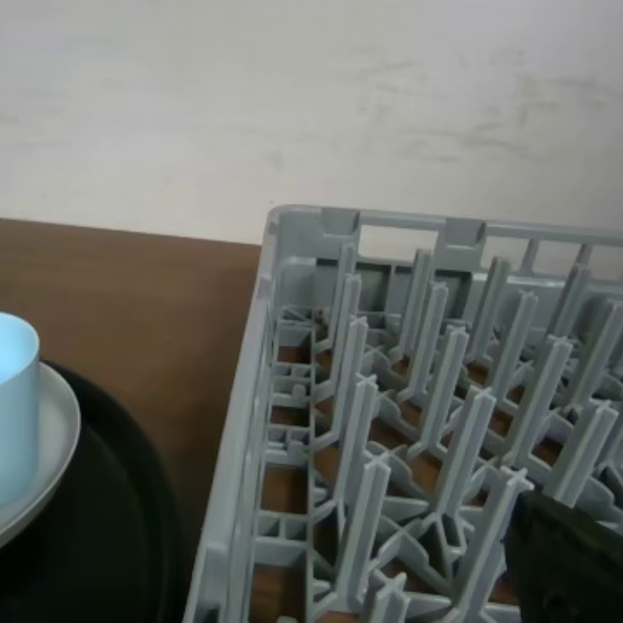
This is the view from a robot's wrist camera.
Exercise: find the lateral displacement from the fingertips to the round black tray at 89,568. 7.1 cm left
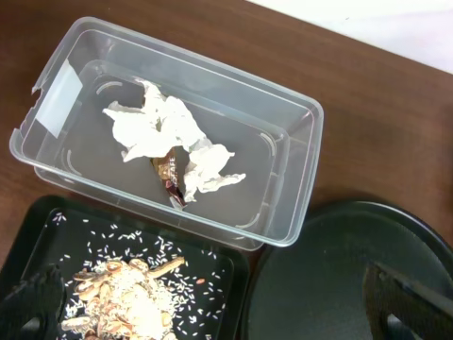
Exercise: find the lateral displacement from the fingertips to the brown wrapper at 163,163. 6.7 cm left
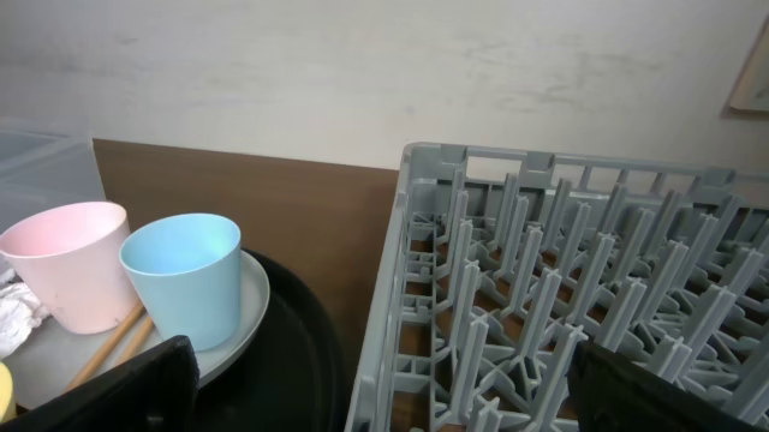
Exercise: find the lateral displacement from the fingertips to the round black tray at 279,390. 7.1 cm left
